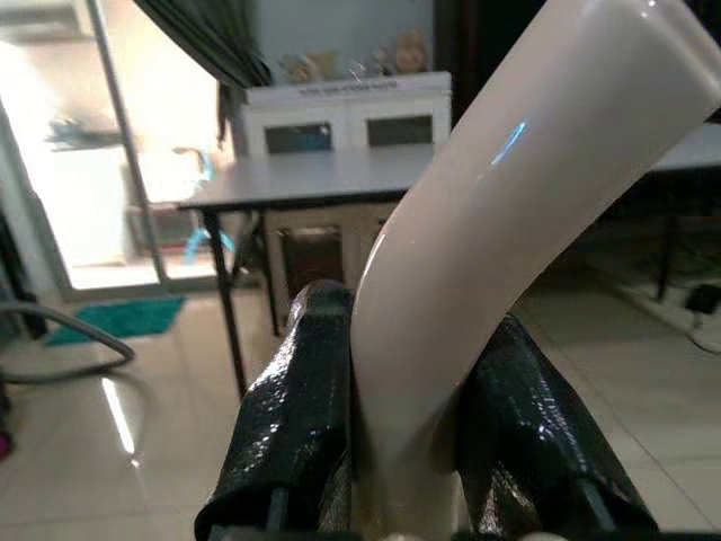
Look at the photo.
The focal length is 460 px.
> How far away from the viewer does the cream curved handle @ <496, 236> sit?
57 mm
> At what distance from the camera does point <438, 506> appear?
77 mm
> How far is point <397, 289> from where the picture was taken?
63 mm
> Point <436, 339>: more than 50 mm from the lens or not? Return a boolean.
True
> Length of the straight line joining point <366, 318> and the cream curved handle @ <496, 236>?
21 mm
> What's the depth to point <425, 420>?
65 mm
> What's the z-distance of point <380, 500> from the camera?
72 mm
